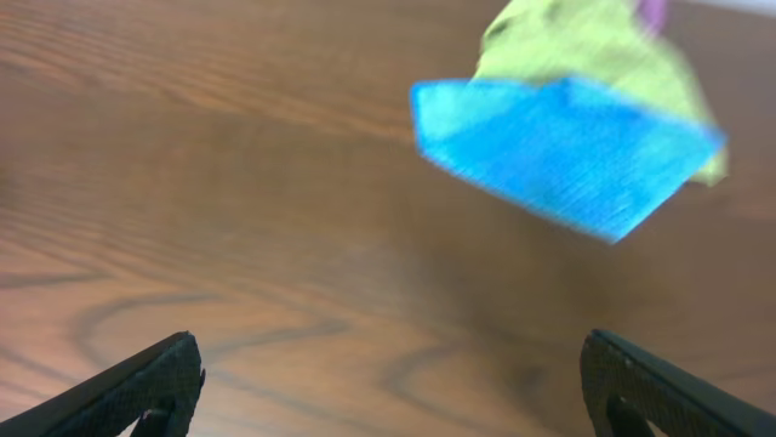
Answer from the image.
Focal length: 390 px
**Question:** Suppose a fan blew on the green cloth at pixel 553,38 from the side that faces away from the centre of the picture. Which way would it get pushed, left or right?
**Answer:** left

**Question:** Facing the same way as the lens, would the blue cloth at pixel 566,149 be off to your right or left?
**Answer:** right

